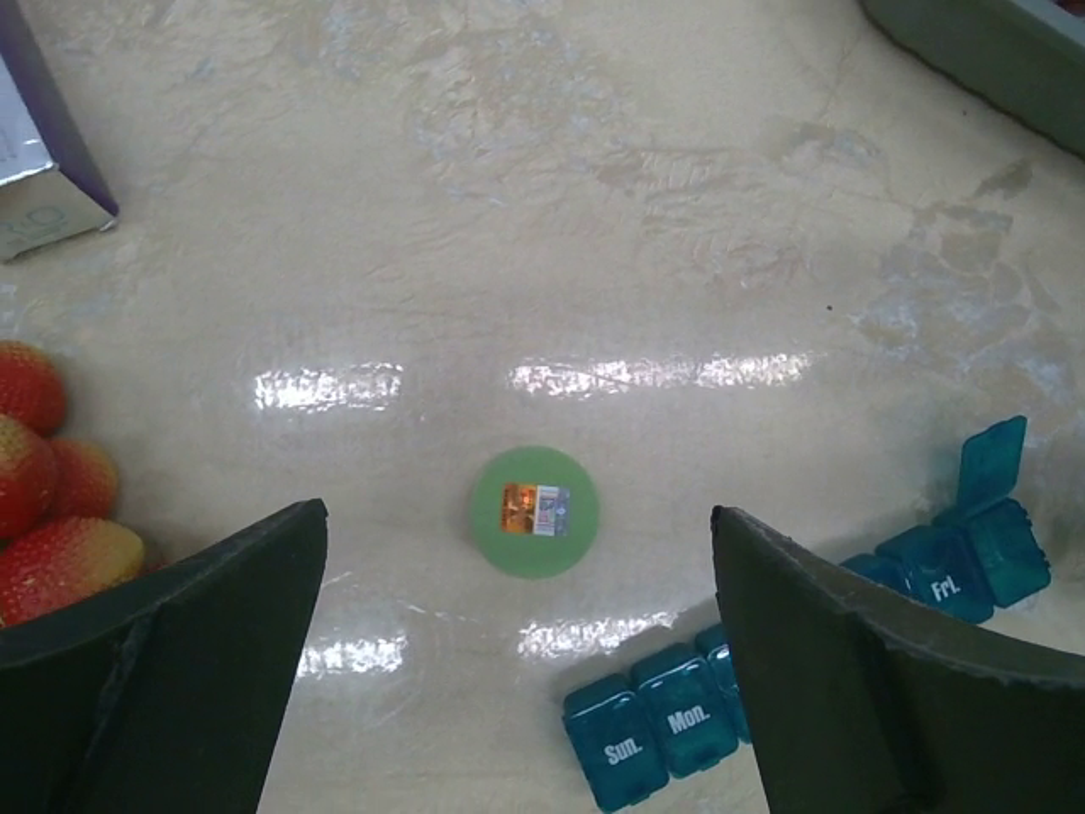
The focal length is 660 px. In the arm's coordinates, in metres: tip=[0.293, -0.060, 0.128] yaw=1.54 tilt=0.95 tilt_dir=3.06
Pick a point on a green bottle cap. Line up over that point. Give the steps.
Green bottle cap: at (533, 501)
Spot straight below the gripper: (506, 506)
Gap right in the image ≈ 0.009 m
Gap up in the image ≈ 0.002 m
Image right, in the arm's axes = (cos(yaw), sin(yaw)) = (cos(1.54), sin(1.54)) = (0.031, 1.000)
Image up, in the arm's axes = (-sin(yaw), cos(yaw)) = (-1.000, 0.031)
Move = gap right · image right + gap up · image up = 0.009 · (0.031, 1.000) + 0.002 · (-1.000, 0.031) = (-0.002, 0.009) m
Goal = tip + move = (0.293, -0.060) + (-0.002, 0.009) = (0.291, -0.051) m
Length of the move = √((-0.002)² + 0.009²) = 0.009 m
Lined up before moving (within 0.02 m)? 0.009 < 0.02, so yes
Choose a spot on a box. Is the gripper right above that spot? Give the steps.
Box: at (55, 194)
Spot straight below the gripper: (506, 506)
Gap right in the image ≈ -0.156 m
Gap up in the image ≈ 0.105 m
Image right, in the arm's axes = (cos(yaw), sin(yaw)) = (cos(1.54), sin(1.54)) = (0.031, 1.000)
Image up, in the arm's axes = (-sin(yaw), cos(yaw)) = (-1.000, 0.031)
Move = gap right · image right + gap up · image up = -0.156 · (0.031, 1.000) + 0.105 · (-1.000, 0.031) = (-0.110, -0.153) m
Goal = tip + move = (0.293, -0.060) + (-0.110, -0.153) = (0.183, -0.213) m
Length of the move = √((-0.110)² + (-0.153)²) = 0.188 m
Lined up (within 0.02 m)? 0.188 ≥ 0.02, so no
